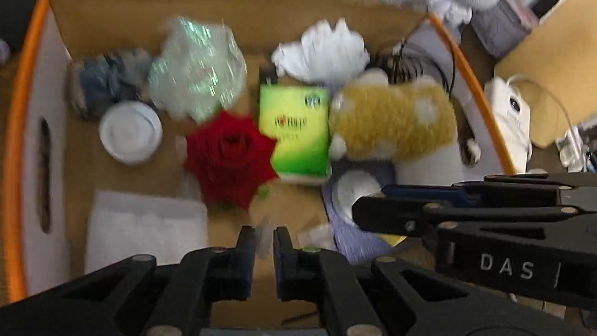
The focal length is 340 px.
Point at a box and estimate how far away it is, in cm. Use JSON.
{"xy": [57, 162], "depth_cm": 18.8}
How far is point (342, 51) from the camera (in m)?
0.268
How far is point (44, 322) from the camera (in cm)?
5.5
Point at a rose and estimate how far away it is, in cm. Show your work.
Pixel: (227, 154)
Endpoints: (200, 190), (257, 129)
Span in the image = √((257 − 200)² + (190 − 129)²) = 83 px
True span ≈ 5.1 cm
Depth = focal length × true span ÷ span in the image = 340 × 5.1 ÷ 83 = 20.9 cm
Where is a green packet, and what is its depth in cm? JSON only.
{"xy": [294, 114], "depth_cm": 23.3}
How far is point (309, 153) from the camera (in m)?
0.223
